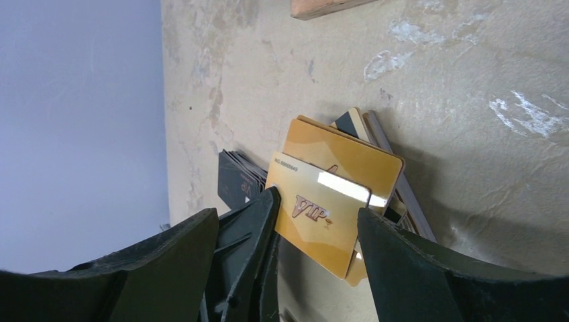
farther from lens, pixel (41, 88) or pixel (439, 153)	pixel (41, 88)
depth reading for pixel (311, 293) (cm)	24.9
measured depth of pixel (82, 35) (cm)	55.2
pixel (311, 293) to pixel (41, 88) straight line (cm)	61.7
camera-to-pixel (58, 128) distance (cm)	56.8
pixel (67, 156) depth (from camera) (cm)	58.8
depth to pixel (500, 59) (cm)	12.0
distance pixel (82, 35) to pixel (439, 153) (cm)	66.9
